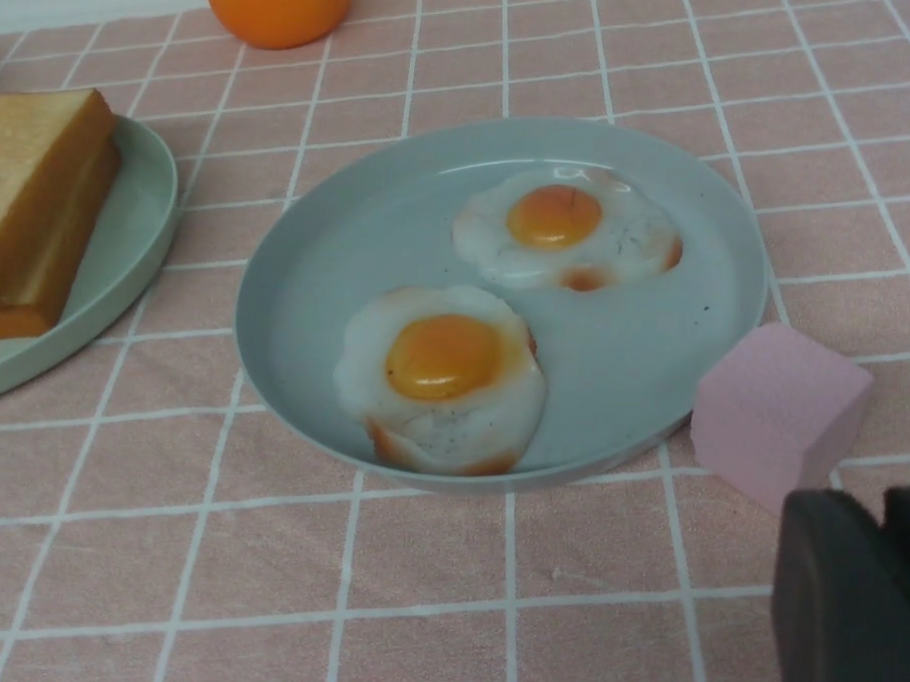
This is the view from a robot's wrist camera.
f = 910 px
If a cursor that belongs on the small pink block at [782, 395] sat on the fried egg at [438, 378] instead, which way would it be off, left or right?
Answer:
Left.
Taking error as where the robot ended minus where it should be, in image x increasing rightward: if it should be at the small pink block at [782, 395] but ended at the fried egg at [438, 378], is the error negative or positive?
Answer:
Negative.
